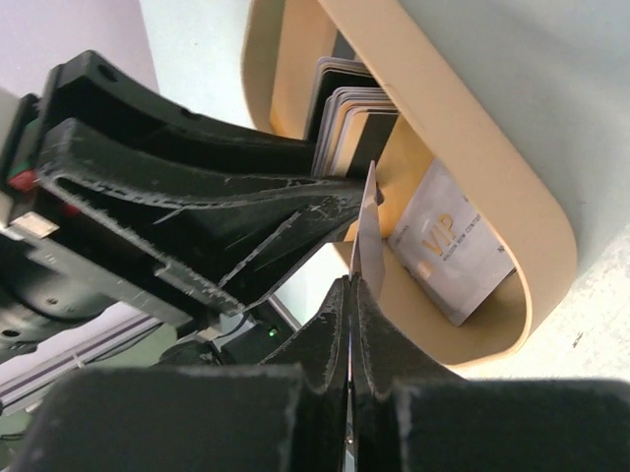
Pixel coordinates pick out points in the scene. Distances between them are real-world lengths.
The estimated distance from pixel (515, 428) to pixel (113, 219) is 13.7 centimetres.
The distance from the camera to pixel (402, 169) minus the distance to pixel (515, 428) comes out to 16.1 centimetres.
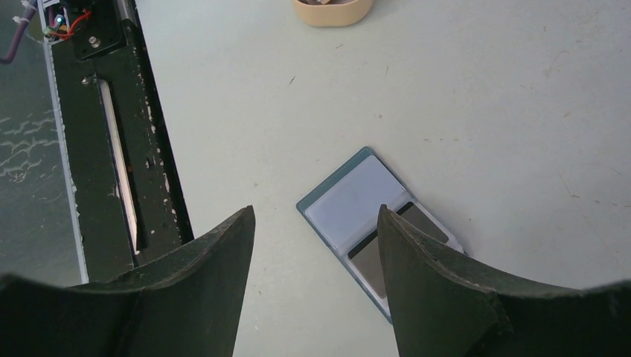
The estimated distance from pixel (25, 62) to pixel (598, 201) is 72.8 centimetres.
